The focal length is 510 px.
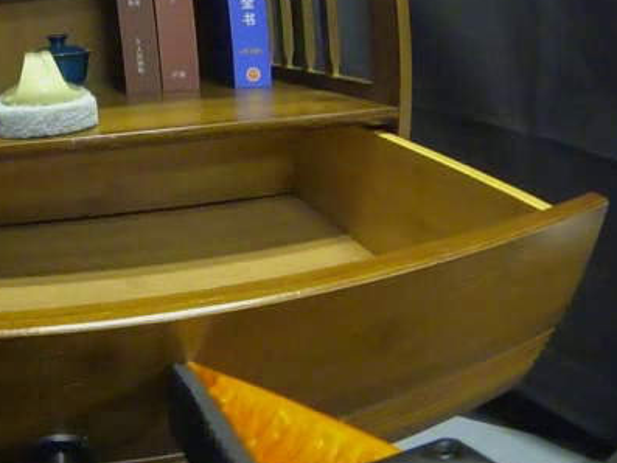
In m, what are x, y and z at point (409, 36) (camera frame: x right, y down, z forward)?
(0.090, -0.156, 0.358)

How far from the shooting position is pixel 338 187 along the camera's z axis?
0.442 m

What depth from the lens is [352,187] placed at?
424 mm

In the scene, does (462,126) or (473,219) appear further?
(462,126)

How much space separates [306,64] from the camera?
0.492 m

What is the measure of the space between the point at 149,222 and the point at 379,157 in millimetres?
206

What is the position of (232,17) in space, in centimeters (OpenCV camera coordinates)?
(-5.9, -23.4, 45.4)

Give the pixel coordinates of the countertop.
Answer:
(224,112)

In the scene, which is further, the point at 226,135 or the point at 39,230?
the point at 39,230

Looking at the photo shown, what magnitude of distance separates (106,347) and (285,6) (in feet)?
1.587

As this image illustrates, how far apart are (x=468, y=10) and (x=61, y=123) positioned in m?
0.817

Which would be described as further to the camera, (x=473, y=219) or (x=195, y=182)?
(x=195, y=182)

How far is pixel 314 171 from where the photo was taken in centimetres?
47.1

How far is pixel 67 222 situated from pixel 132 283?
12.3 cm

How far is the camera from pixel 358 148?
40.1 centimetres

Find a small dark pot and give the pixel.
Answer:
[64,55]

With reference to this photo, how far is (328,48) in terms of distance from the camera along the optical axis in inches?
17.45

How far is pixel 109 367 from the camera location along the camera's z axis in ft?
0.407

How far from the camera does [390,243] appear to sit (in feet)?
1.271
